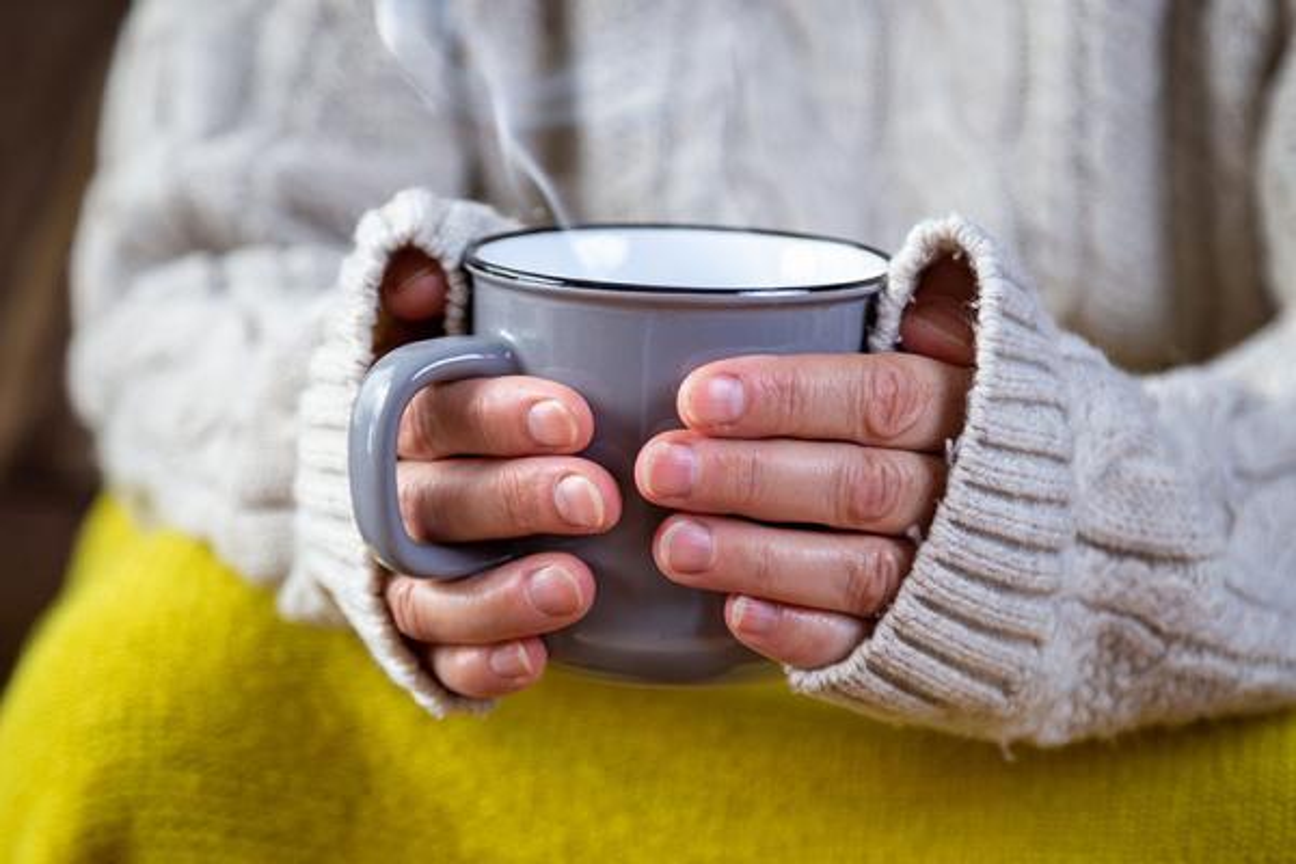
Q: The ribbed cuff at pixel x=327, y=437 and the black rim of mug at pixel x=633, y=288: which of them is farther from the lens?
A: The ribbed cuff.
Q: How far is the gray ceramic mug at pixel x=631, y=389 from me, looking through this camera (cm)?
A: 41.1 cm.
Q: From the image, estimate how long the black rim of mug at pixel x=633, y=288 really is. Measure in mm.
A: 89 mm.
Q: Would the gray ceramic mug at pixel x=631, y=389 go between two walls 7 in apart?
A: Yep.
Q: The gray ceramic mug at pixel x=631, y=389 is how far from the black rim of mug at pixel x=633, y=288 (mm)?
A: 22 mm.
